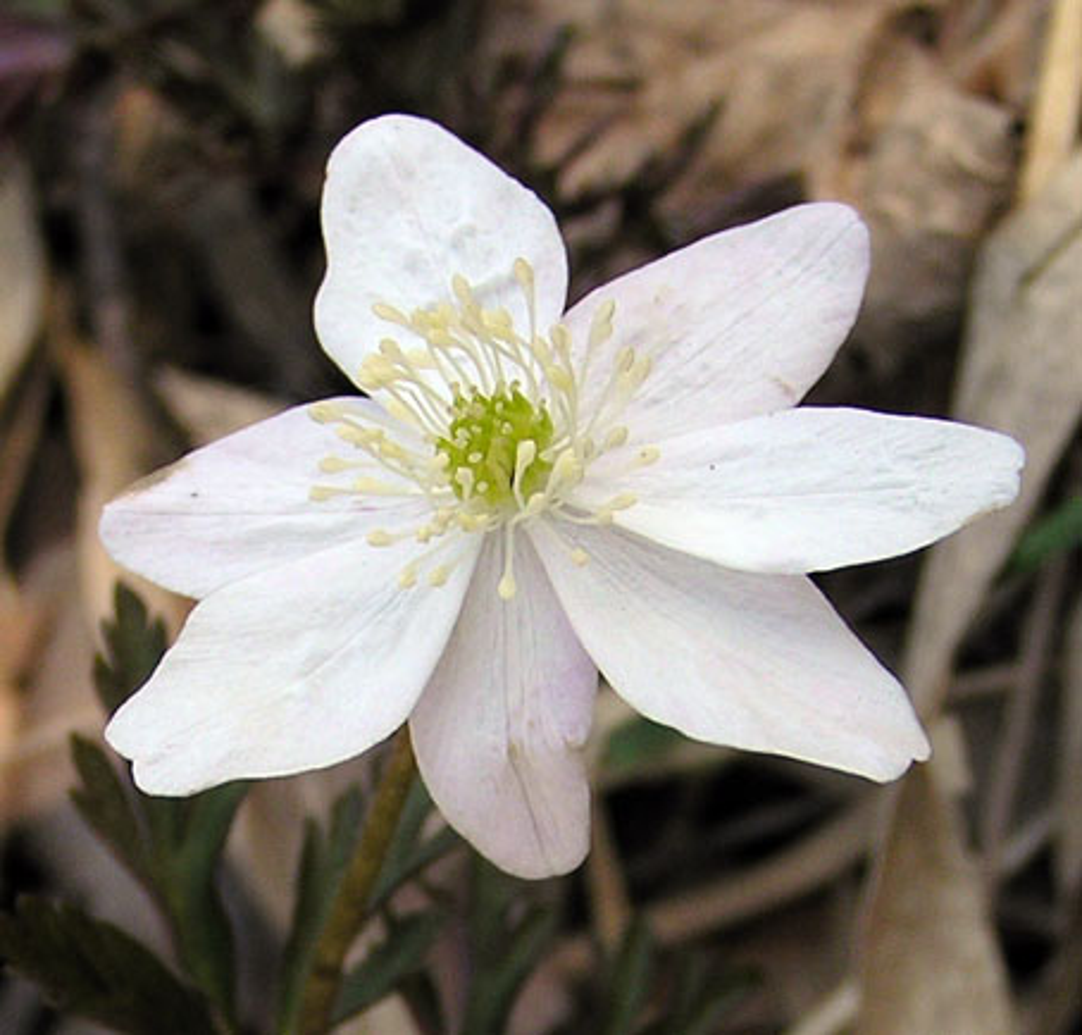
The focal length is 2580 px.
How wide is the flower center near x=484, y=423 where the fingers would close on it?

It's about 1.5 cm across.

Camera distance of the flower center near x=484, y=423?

10.6 cm, roughly.

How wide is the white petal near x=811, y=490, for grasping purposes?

Something like 0.6 cm.

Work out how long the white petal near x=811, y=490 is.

I'd say 1.7 cm.

